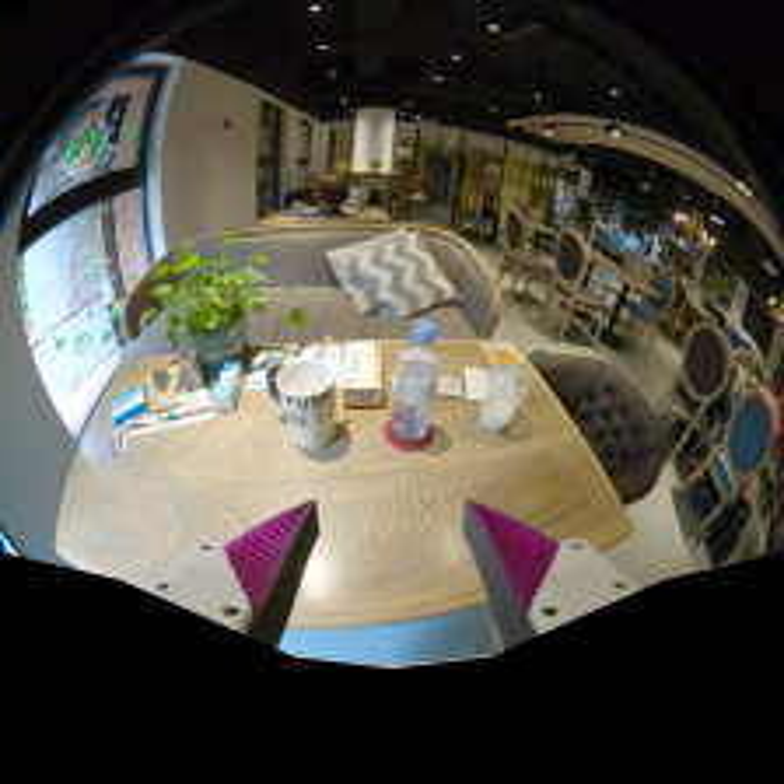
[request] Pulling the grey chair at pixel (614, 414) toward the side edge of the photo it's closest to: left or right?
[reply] right
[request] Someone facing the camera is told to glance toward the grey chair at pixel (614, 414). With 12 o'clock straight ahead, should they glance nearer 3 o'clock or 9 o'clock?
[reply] 9 o'clock
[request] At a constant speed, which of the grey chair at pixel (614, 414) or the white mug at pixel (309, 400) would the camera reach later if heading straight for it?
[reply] the grey chair
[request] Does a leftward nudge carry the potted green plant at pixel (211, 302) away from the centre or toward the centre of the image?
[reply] away from the centre
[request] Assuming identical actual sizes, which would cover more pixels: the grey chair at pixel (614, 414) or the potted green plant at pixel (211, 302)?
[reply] the potted green plant
